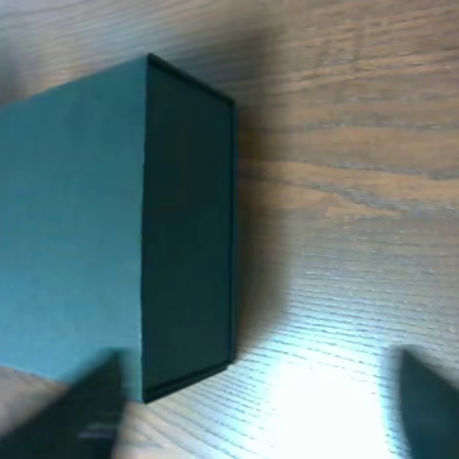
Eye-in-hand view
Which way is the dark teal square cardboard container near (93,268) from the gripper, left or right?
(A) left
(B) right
(A) left
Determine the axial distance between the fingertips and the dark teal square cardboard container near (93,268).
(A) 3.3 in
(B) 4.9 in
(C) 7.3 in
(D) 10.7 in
(B) 4.9 in
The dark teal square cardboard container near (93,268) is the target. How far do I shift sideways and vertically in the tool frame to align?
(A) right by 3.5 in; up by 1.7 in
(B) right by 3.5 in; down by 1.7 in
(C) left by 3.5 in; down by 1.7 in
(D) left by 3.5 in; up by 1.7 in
(C) left by 3.5 in; down by 1.7 in
